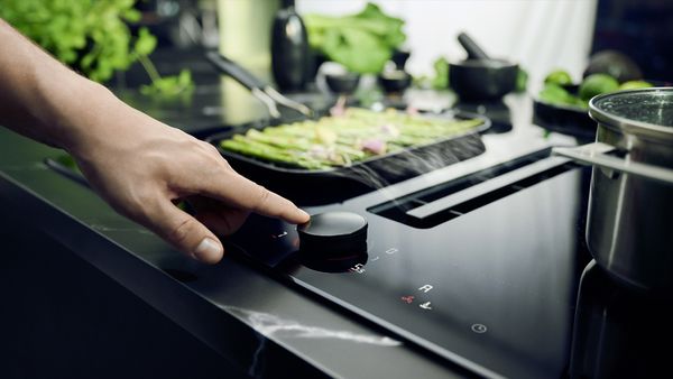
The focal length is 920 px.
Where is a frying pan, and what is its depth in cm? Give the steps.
Position in the image: (346, 175)
Endpoints: (204, 137), (480, 153)
Size in the image = sqrt((480 - 204)^2 + (153 - 137)^2) = 276 px
Real size ≈ 31.4 cm
Distance from the camera = focal length * real size / size in the image = 920 * 31.4 / 276 = 104.7 cm
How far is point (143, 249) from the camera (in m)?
0.894
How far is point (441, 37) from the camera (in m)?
2.057
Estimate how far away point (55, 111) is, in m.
0.833
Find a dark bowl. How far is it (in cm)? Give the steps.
Position in the image: (482, 79)
Endpoints: (449, 80), (516, 76)
Size in the image = sqrt((516 - 449)^2 + (80 - 76)^2) = 67 px
Real size ≈ 11.1 cm
Distance from the camera = focal length * real size / size in the image = 920 * 11.1 / 67 = 152.4 cm
